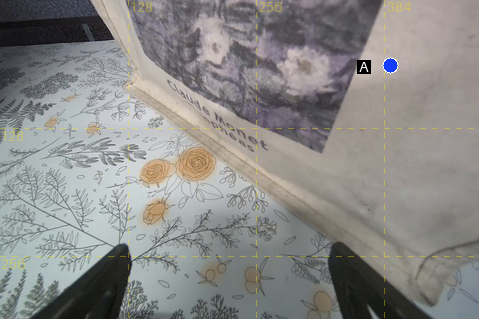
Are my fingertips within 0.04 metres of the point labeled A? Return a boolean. false
